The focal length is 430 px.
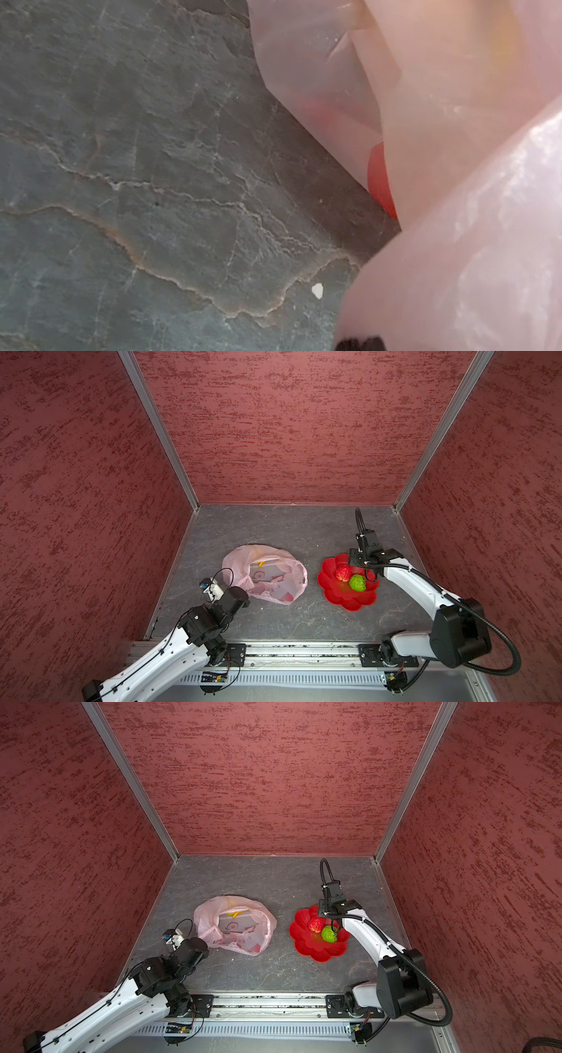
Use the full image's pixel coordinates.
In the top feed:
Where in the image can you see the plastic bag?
(547, 267)

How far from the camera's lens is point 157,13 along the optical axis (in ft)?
0.64

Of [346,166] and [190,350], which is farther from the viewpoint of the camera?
[346,166]

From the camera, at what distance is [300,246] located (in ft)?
0.69

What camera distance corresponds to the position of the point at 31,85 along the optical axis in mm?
181

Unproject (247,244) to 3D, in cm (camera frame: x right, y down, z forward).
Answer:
(-1.3, 2.7, 20.2)

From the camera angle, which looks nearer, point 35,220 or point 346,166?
point 35,220

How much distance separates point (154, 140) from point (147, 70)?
0.03 metres

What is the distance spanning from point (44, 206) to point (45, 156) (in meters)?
0.02

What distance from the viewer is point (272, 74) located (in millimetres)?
207

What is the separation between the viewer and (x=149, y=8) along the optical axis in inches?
7.68

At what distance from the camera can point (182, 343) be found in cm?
19.3

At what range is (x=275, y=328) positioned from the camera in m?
0.20

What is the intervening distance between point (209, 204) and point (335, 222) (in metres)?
0.06

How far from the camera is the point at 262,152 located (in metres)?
0.21

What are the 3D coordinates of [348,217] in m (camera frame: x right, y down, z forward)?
(0.034, 0.019, 0.218)

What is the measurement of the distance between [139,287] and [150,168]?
1.72 inches
